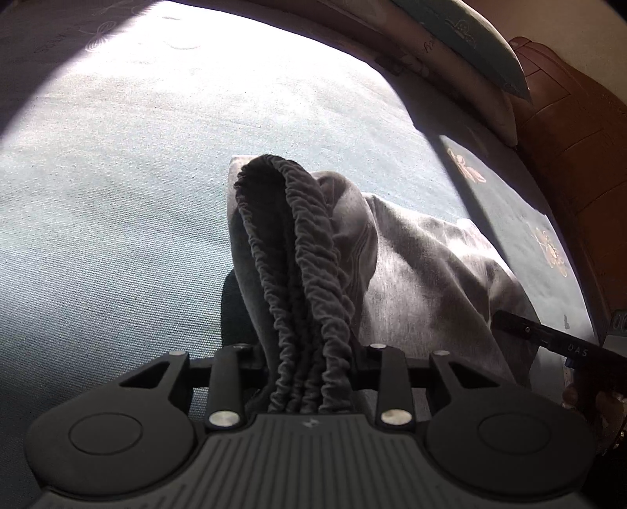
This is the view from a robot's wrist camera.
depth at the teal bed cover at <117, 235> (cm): 15.4
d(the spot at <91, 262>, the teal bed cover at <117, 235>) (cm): 2.5
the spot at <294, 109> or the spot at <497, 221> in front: spot at <294, 109>
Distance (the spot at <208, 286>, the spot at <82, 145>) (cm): 15.7
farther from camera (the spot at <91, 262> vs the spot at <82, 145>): spot at <82, 145>
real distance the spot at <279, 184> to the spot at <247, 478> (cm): 10.6
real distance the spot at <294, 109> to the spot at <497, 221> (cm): 38.1
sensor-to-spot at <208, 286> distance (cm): 16.6
